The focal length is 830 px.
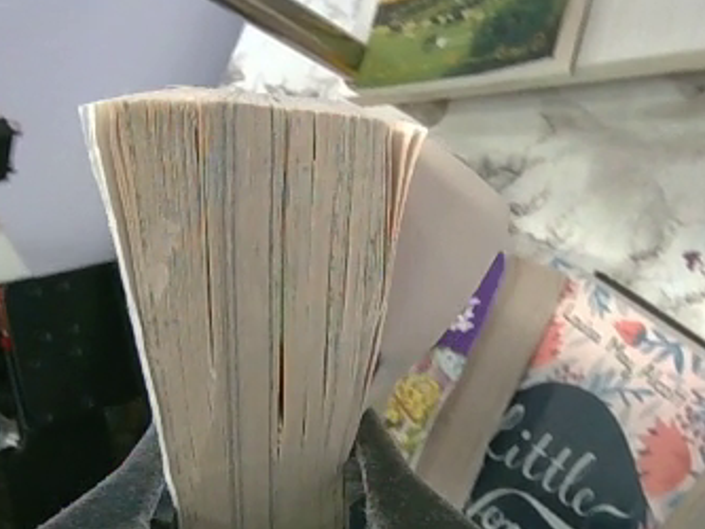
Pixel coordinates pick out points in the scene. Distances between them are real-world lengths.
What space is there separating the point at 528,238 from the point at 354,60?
0.145 meters

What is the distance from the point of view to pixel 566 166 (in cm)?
45.8

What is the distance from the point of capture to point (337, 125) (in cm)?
10.9

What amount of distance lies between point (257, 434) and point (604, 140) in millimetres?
375

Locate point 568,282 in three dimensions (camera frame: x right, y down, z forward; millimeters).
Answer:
(101, 9, 395)

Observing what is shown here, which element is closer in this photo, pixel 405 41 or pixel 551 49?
pixel 551 49

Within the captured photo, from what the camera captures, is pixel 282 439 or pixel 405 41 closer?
pixel 282 439

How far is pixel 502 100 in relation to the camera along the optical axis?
50.9 centimetres

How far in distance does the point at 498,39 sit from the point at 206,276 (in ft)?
1.114

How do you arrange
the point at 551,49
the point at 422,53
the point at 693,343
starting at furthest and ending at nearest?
1. the point at 422,53
2. the point at 551,49
3. the point at 693,343

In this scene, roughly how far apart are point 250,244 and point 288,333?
0.013 meters

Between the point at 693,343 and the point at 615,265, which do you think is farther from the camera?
the point at 615,265

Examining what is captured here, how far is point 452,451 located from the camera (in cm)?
39.2

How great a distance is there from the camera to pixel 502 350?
0.391 metres

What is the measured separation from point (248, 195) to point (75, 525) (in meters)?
0.044

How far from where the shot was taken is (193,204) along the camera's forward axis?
0.103 metres

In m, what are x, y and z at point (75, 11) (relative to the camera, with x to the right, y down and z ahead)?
(-0.246, -0.224, 0.736)

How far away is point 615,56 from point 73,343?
0.260 metres

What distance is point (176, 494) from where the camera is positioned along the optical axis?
99 millimetres

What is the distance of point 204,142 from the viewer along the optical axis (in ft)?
0.337

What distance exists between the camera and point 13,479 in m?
0.258

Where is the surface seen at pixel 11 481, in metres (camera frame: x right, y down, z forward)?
(-0.109, 0.070, 0.258)

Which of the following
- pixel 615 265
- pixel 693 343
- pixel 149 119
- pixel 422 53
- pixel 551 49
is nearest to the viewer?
pixel 149 119
